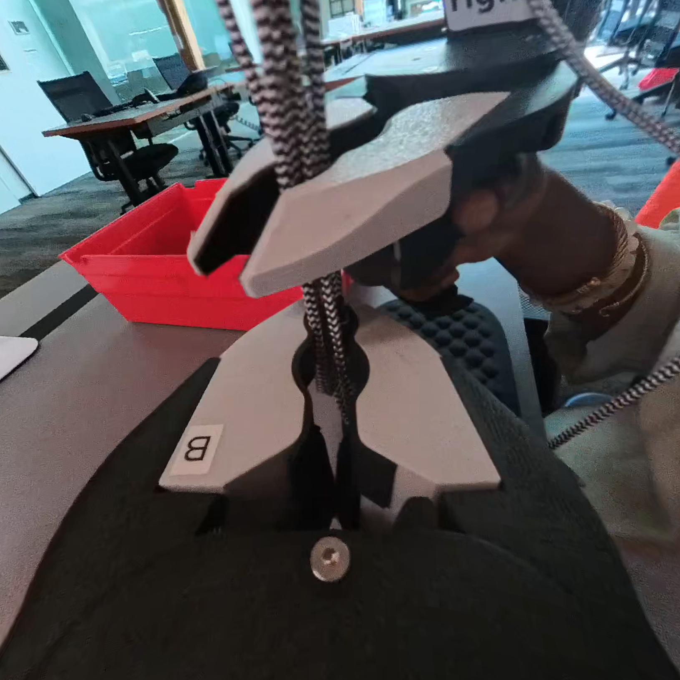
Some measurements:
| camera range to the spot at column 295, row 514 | 224 mm. |
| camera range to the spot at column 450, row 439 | 73 mm. |
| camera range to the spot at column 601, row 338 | 231 mm. |
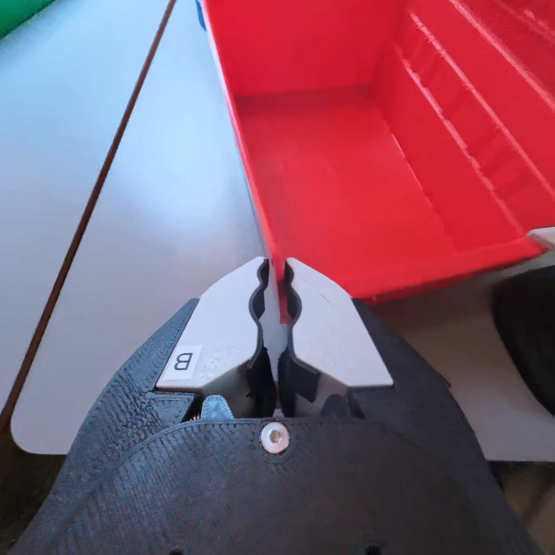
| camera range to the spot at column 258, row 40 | 228 mm. |
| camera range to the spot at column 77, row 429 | 153 mm. |
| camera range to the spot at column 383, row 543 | 37 mm. |
